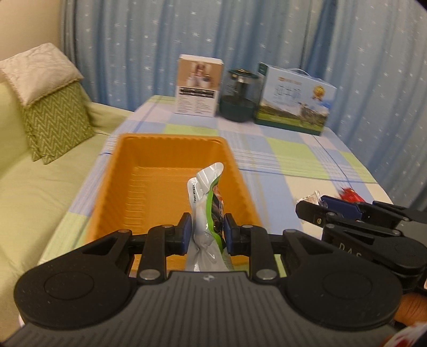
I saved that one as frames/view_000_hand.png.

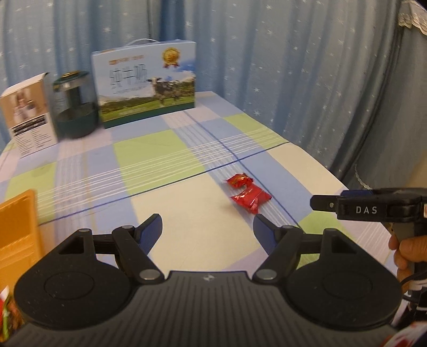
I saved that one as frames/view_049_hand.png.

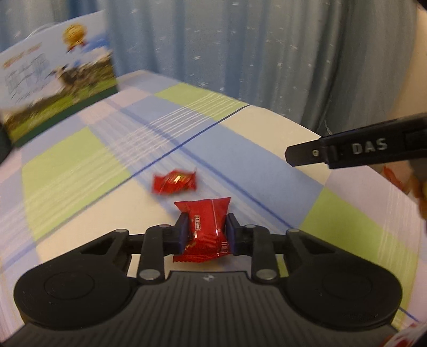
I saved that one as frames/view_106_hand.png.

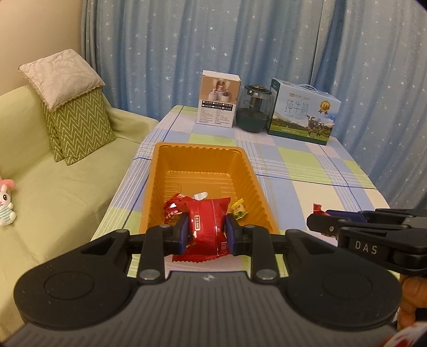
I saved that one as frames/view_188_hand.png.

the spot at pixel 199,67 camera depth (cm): 96.0
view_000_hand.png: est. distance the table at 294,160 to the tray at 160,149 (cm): 34.2
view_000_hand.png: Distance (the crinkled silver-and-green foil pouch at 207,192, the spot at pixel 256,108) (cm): 55.9
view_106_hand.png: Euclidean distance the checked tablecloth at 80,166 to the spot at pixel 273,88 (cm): 92.6
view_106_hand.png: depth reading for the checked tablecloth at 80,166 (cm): 22.7
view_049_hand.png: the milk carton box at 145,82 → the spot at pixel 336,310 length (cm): 53.6
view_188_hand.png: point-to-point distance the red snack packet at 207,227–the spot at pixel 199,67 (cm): 100.6
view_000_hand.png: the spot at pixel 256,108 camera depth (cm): 63.7
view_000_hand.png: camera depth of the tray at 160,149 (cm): 38.1
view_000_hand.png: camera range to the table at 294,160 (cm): 49.9
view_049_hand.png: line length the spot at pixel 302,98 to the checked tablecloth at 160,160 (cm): 86.0
